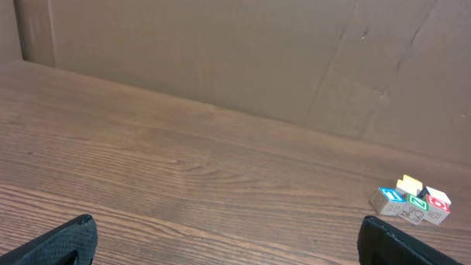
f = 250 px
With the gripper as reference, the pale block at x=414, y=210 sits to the right.
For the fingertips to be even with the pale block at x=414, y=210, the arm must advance 22.6 cm.
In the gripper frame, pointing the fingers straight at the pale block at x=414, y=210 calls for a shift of 29.3 cm to the right and 19.3 cm down.
